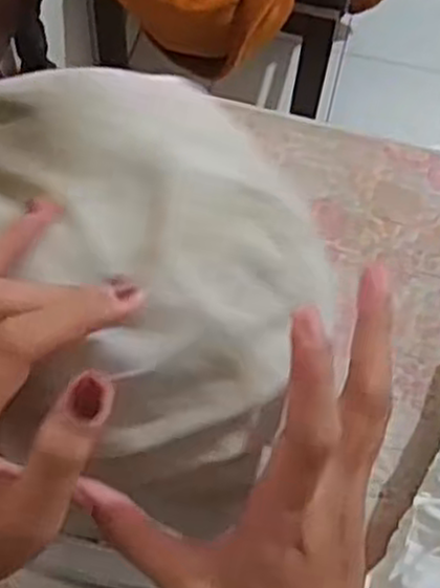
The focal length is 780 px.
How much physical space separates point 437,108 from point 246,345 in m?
1.884

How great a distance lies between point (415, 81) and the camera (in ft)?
6.746

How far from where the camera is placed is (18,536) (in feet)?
0.815

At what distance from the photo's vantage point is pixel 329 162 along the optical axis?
3.946 feet

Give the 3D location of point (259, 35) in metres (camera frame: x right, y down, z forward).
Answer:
(0.072, -0.484, 1.504)

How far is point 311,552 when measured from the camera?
0.888 feet

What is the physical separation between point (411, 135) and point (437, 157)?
792 millimetres

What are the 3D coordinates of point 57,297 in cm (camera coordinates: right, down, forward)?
(-5.2, 0.1, 24.7)

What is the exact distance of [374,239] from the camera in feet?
3.793

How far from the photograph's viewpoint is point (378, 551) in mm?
918

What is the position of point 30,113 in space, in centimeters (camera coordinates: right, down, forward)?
(-7.4, -6.9, 30.4)

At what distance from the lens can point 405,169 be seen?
1233mm

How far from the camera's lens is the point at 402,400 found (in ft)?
3.430

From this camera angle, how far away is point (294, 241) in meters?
0.308

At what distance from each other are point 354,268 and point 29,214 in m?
0.895

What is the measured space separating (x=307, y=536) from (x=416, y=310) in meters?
0.861

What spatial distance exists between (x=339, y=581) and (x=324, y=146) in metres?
0.995
